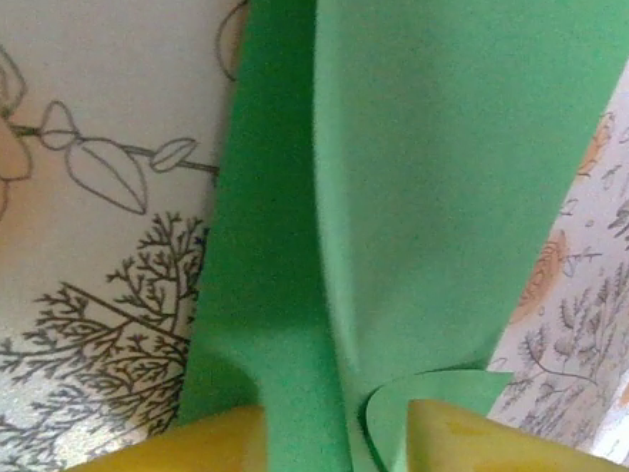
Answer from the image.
Could you estimate how far the paper near (x=437, y=140) is from the camera? Roughly is fine. Spell it out.

ninety-three millimetres

Compared with the surface at (x=361, y=344), is the surface at (x=233, y=304) farther from the camera? Write 1 for yes and 0 for no.

0

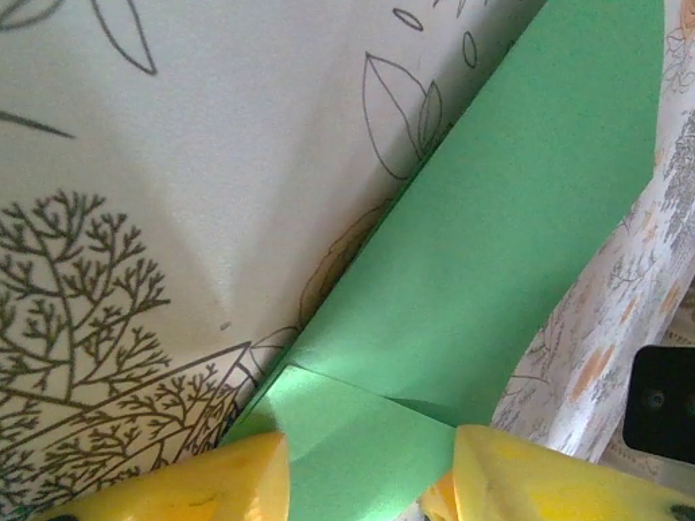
Could you estimate how far the leaf-printed tablecloth near (x=128, y=140) is from the camera? Roughly is fine. Spell it out.

fifty-five millimetres

Compared with the surface at (x=672, y=455), is the surface at (x=107, y=508) farther from the camera? Write 1 for yes and 0 for no.

0

